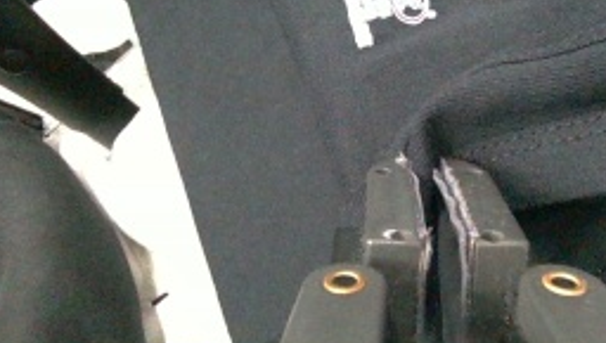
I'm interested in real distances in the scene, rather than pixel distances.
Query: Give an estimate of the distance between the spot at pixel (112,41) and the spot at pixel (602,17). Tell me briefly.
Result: approx 1394 mm
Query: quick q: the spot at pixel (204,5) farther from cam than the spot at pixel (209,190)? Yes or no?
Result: yes
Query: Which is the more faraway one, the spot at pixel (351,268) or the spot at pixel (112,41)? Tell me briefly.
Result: The spot at pixel (112,41) lies farther out.
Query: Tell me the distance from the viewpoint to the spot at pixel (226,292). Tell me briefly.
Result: It's about 167 mm away.
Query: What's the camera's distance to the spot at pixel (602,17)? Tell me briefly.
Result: Its depth is about 101 mm.
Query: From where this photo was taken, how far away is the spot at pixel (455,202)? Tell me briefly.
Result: I'd estimate 84 mm.
